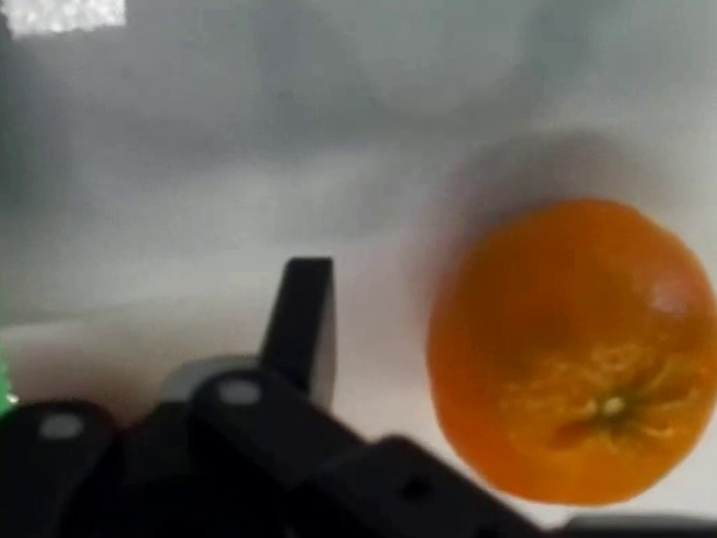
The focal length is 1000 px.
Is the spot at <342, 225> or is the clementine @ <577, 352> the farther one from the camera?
the spot at <342, 225>
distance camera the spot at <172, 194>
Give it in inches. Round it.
around 7 inches
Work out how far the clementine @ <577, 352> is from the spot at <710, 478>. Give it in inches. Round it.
around 4 inches
